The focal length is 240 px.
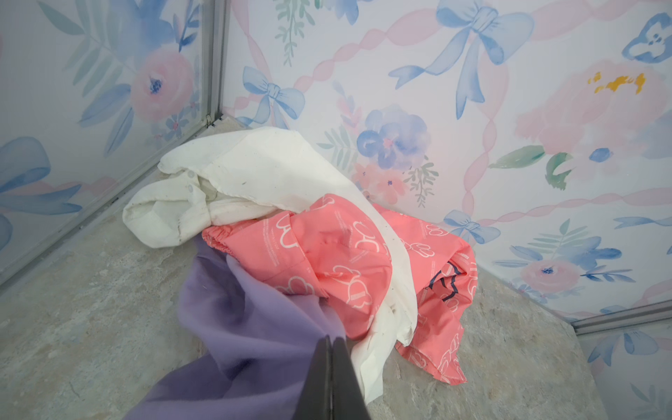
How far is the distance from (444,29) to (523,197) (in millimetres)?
373

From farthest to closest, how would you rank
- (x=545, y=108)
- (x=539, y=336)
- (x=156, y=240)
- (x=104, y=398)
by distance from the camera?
(x=539, y=336) > (x=545, y=108) > (x=156, y=240) > (x=104, y=398)

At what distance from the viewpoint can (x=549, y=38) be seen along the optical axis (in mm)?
348

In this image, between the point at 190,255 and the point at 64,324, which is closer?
the point at 64,324

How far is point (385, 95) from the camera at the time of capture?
1.496ft

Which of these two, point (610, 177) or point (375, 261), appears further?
point (610, 177)

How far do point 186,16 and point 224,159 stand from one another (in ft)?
0.748

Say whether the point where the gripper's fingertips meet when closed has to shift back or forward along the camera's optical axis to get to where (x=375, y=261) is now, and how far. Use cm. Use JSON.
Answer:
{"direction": "forward", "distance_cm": 16.5}

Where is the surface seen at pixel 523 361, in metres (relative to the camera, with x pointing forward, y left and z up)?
(0.536, -0.440, -0.312)

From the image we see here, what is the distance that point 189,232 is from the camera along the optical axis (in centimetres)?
33.3

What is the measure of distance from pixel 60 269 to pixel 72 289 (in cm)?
3.0

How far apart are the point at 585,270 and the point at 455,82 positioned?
0.585 meters

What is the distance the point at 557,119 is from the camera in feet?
1.347

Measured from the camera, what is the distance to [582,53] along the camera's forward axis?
1.150 ft

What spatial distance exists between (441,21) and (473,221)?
1.368ft

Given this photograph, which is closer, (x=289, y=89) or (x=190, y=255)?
(x=190, y=255)

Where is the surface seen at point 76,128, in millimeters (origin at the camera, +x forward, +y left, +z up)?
(307, 333, 106)

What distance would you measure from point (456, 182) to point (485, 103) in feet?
0.540

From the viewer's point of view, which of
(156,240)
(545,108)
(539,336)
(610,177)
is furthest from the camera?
(539,336)

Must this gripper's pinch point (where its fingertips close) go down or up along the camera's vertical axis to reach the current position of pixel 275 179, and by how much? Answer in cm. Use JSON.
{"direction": "up", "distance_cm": 11.0}

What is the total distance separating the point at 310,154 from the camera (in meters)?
0.467

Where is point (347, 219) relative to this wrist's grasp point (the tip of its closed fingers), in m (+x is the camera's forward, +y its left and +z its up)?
(0.163, -0.018, 0.046)

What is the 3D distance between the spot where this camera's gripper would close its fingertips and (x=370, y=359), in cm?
26.4

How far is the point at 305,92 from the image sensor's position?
1.620ft

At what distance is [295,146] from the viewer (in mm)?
458

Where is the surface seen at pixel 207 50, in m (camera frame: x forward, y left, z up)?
(0.457, 0.242, 0.300)

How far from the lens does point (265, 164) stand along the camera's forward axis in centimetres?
42.1
